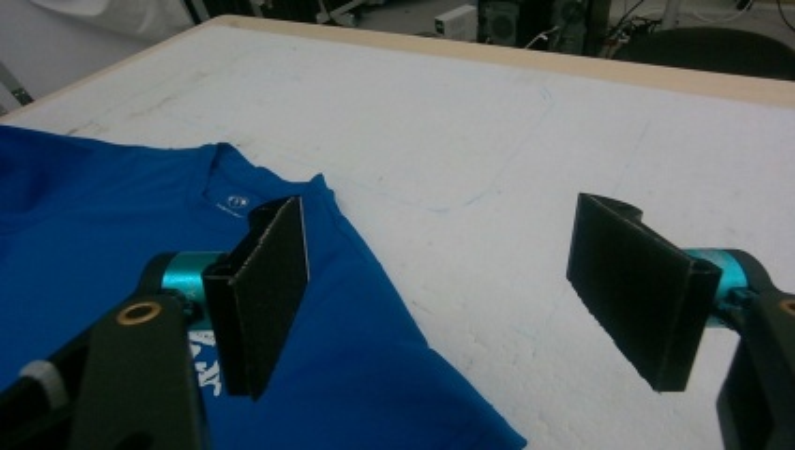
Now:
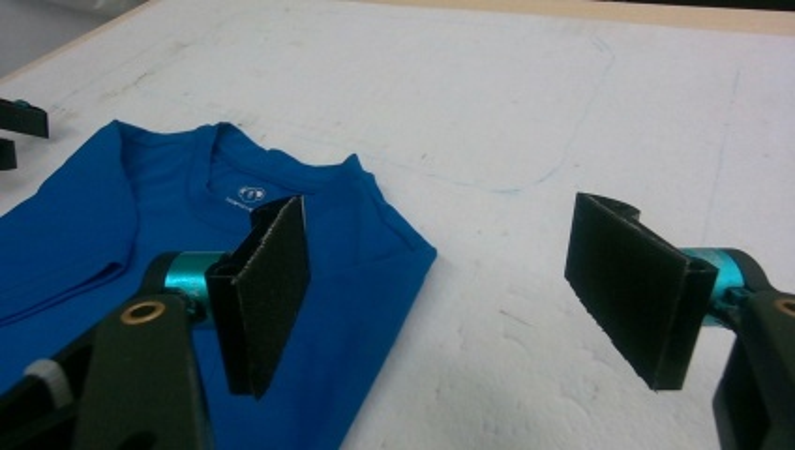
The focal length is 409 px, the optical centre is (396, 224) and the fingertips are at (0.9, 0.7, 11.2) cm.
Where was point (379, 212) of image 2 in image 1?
[334, 221]
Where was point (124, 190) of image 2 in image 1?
[135, 196]
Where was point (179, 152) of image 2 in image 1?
[184, 165]
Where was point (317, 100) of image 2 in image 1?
[304, 127]
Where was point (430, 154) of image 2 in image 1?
[385, 177]
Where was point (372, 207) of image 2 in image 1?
[328, 217]
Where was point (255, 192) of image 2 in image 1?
[241, 200]
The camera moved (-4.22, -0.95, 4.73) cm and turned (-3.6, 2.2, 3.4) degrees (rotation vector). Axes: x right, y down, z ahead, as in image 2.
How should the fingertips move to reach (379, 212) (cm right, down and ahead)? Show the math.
In image 1: (334, 221)
Lens distortion: small
Corrected for the turn = (334, 221) rotated by (3.6, -2.2, -3.4) degrees = (317, 199)
Parallax in x = 317 - 379 = -62 px
Pixels from centre = 317 - 396 = -79 px
Depth = (focal length * move right - pixels from centre * move ahead) / parallax = (409 * (-4.22) - (-79) * 4.73) / (-62) = (-1725.98 - (-373.67)) / (-62) = -1352.31 / (-62) = 21.8 cm
Right of the camera = (x - centre x) * depth / focal length = (379 - 396) * 21.8 / 409 = -0.9 cm
Down from the camera = (y - centre y) * depth / focal length = (212 - 224) * 21.8 / 409 = -0.6 cm
From the fingertips = (right, down, depth) - fingertips = (-0.9, -0.6, 21.8) - (0.9, 0.7, 11.2) = (-1.8, -1.3, 10.6) cm
If I closed now, would that point be between the fingertips? no
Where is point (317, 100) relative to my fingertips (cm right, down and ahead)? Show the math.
In image 1: (304, 127)
Lens distortion: small
Corrected for the turn = (304, 127) rotated by (3.6, -2.2, -3.4) degrees = (279, 105)
Parallax in x = 279 - 317 = -38 px
Pixels from centre = 279 - 396 = -117 px
Depth = (focal length * move right - pixels from centre * move ahead) / parallax = (409 * (-4.22) - (-117) * 4.73) / (-38) = (-1725.98 - (-553.41)) / (-38) = -1172.57 / (-38) = 30.9 cm
Right of the camera = (x - centre x) * depth / focal length = (317 - 396) * 30.9 / 409 = -6.0 cm
Down from the camera = (y - centre y) * depth / focal length = (100 - 224) * 30.9 / 409 = -9.4 cm
From the fingertips = (right, down, depth) - fingertips = (-6.0, -9.4, 30.9) - (0.9, 0.7, 11.2) = (-6.9, -10.1, 19.7) cm
If I closed now, would that point be between the fingertips? no
